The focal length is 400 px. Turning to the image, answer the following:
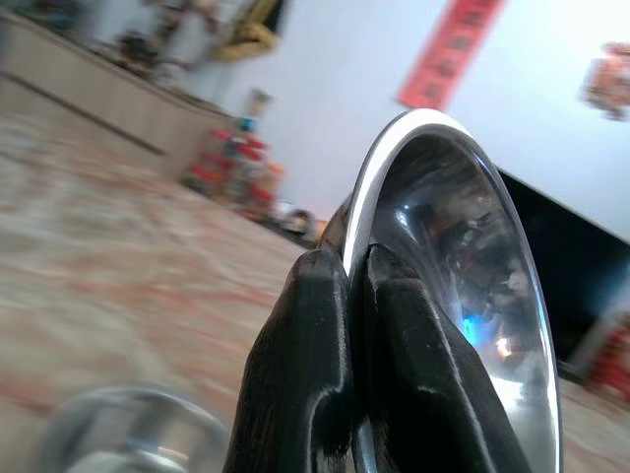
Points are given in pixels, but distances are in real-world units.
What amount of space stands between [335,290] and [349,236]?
0.075 feet

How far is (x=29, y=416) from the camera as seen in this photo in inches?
10.48

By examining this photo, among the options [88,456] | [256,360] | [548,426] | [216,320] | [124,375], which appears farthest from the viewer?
[216,320]

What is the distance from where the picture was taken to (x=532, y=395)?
7.50 inches

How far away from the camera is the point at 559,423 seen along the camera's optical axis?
0.186 meters

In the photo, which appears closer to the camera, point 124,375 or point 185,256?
point 124,375

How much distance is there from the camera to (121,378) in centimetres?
34.3

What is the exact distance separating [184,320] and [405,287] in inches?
17.68

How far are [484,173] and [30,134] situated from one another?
40.04 inches

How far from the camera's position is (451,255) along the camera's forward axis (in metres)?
0.194

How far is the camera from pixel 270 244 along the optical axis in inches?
36.76

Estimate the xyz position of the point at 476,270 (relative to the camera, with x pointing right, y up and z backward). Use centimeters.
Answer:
(7.9, -1.6, -19.8)

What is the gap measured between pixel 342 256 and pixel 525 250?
0.485ft

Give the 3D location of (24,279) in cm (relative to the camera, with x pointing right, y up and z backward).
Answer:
(-29.8, -4.1, -40.2)

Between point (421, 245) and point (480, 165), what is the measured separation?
4.4cm

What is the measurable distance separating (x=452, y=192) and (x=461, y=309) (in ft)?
0.194

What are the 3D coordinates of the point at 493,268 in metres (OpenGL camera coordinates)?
(0.087, -0.015, -0.199)

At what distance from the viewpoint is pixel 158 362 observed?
38.7 cm

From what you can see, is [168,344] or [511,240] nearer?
[511,240]

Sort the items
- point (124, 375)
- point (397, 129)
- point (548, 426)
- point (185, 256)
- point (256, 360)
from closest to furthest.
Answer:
point (256, 360) → point (397, 129) → point (548, 426) → point (124, 375) → point (185, 256)

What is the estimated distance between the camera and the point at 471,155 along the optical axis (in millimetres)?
170

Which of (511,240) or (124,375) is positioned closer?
(511,240)

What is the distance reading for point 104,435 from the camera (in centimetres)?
25.0
